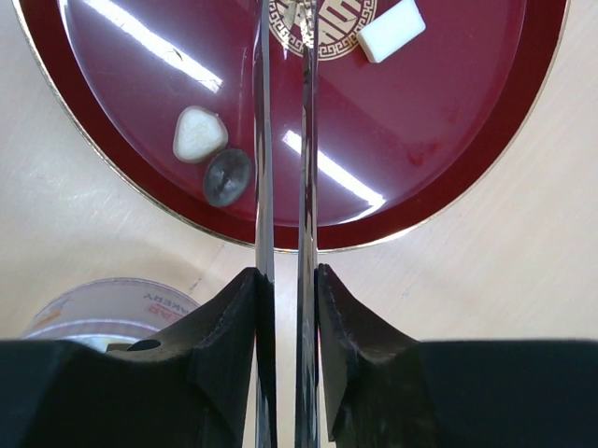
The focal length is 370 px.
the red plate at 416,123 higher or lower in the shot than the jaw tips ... higher
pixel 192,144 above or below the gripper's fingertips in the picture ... above
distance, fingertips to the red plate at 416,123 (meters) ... 0.156
